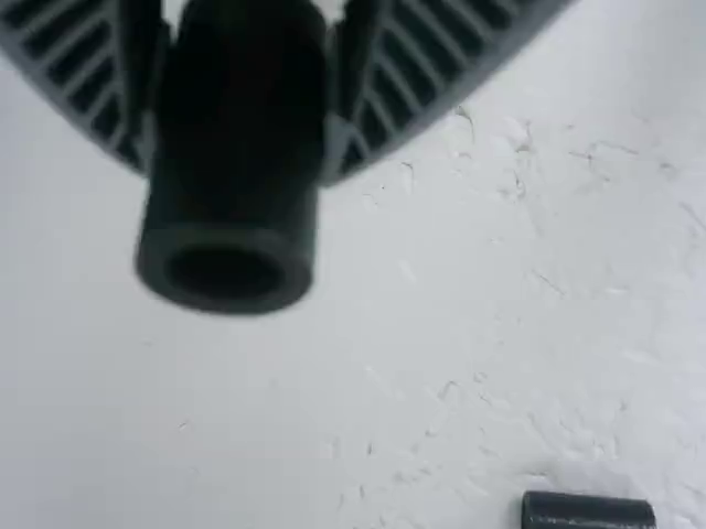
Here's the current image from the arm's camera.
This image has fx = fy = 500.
What's the range from the camera to the surface at x=250, y=51 (m)? Answer in a sentence.
=> Looking through the camera, the surface at x=250, y=51 is about 0.068 m away.
Could you estimate how far the surface at x=257, y=105 is from the camera (m)? Answer in a sentence.
=> Relative to the camera, the surface at x=257, y=105 sits at a depth of 0.065 m.
Say the depth of the surface at x=238, y=123. I need it in m. Answer in a sentence.
=> Relative to the camera, the surface at x=238, y=123 sits at a depth of 0.064 m.
Please report the distance between the lens and the surface at x=193, y=155. I need it in m. Answer in a sentence.
=> The scene depth at the surface at x=193, y=155 is 0.064 m.
Camera distance of the surface at x=182, y=186 (m)? Answer in a sentence.
=> The camera sees the surface at x=182, y=186 at a depth of 0.062 m.
Looking at this photo, what's the depth of the surface at x=346, y=143 (m)? Answer in a sentence.
=> The surface at x=346, y=143 sits 0.072 m from the camera.
